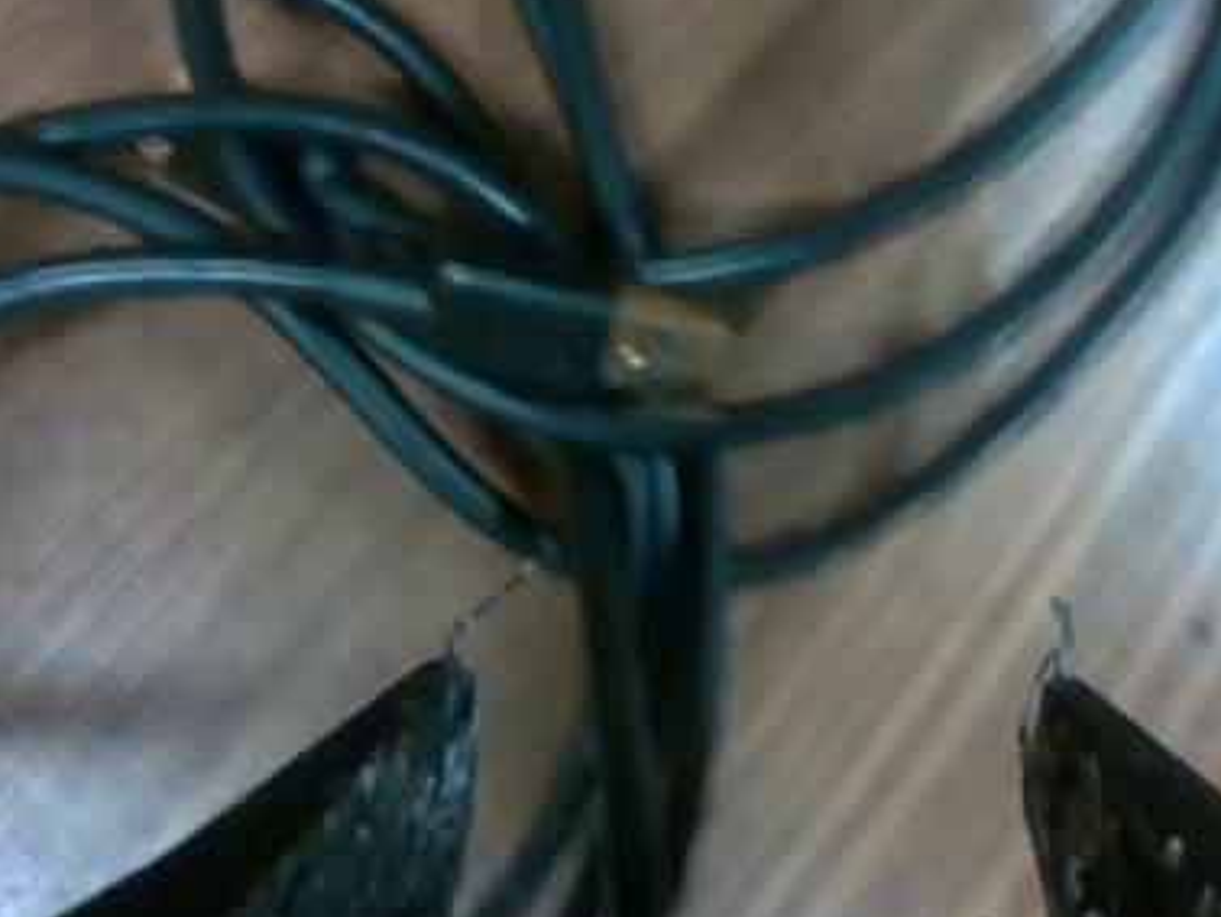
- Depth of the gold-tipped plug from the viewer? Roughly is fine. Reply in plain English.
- 0.11 meters.
